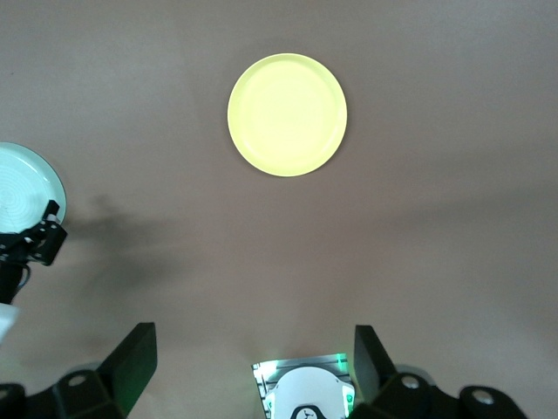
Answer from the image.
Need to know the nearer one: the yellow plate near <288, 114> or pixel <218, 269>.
the yellow plate near <288, 114>
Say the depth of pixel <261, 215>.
approximately 59.2cm
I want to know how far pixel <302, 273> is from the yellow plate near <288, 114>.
approximately 28.4cm
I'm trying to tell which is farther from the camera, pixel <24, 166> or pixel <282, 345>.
pixel <282, 345>
